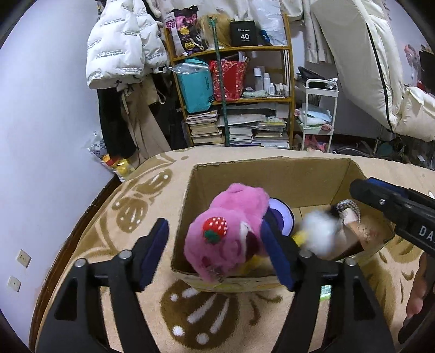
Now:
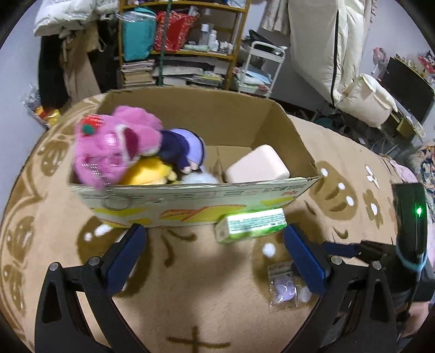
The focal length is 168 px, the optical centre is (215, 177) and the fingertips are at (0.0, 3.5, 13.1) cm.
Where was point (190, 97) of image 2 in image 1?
[273, 166]
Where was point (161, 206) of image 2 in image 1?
[259, 283]
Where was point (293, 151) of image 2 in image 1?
[371, 210]
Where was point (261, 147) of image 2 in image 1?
[344, 212]
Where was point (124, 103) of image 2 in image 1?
[210, 176]
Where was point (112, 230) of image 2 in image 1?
[200, 293]
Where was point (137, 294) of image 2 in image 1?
[217, 348]
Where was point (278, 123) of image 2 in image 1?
[354, 180]
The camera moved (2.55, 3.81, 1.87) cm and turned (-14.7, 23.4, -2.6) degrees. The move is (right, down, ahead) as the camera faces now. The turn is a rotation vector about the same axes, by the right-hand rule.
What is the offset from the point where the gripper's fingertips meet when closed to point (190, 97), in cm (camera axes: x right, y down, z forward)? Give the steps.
Same point in image 1: (273, 166)
Lens distortion: too large to triangulate
Estimated depth ≈ 20.5 cm
Right of the camera ≈ -3.3 cm
Down from the camera ≈ -10.8 cm
Offset = (right, down, depth) − fingertips = (-3.3, -10.8, 20.5) − (0.0, 3.5, 13.1) = (-3.3, -14.3, 7.4) cm
Is that point where the fingertips would close? no
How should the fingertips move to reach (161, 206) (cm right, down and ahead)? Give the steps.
Same point in image 1: (259, 283)
Lens distortion: too large to triangulate
Estimated depth ≈ 14.3 cm
Right of the camera ≈ -4.8 cm
Down from the camera ≈ 2.6 cm
Offset = (right, down, depth) − fingertips = (-4.8, 2.6, 14.3) − (0.0, 3.5, 13.1) = (-4.8, -0.9, 1.2) cm
Is that point where the fingertips would close? maybe
